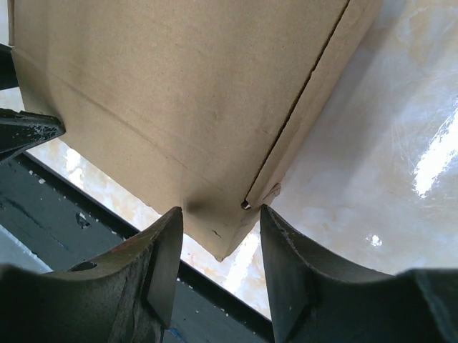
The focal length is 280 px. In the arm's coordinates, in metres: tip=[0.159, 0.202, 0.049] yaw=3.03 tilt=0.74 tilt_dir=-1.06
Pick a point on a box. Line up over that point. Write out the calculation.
Box: at (193, 100)
Going straight down, the gripper lands at: (221, 211)
Error right in the picture ≈ -0.006 m
Error up in the picture ≈ 0.058 m
Picture right, in the arm's axes = (cos(yaw), sin(yaw)) = (cos(3.03), sin(3.03)) = (-0.994, 0.111)
Picture up, in the arm's axes = (-sin(yaw), cos(yaw)) = (-0.111, -0.994)
Move = error right × picture right + error up × picture up = -0.006 × (-0.994, 0.111) + 0.058 × (-0.111, -0.994) = (0.000, -0.058) m
Goal = tip + move = (0.159, 0.202) + (0.000, -0.058) = (0.159, 0.144) m
Length of the move = √(0.000² + (-0.058)²) = 0.058 m
Lined up before the move (within 0.02 m)? 0.058 ≥ 0.02, so no
